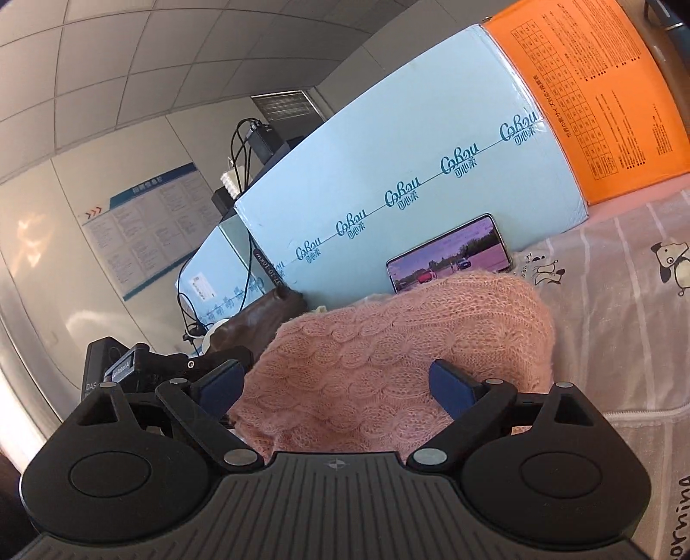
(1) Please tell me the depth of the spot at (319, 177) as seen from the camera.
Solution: About 1.5 feet.
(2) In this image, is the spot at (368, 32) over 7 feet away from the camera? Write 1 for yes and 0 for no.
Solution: 1
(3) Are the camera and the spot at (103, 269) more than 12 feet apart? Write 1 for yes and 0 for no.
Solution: 0
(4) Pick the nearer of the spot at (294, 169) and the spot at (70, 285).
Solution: The spot at (294, 169).
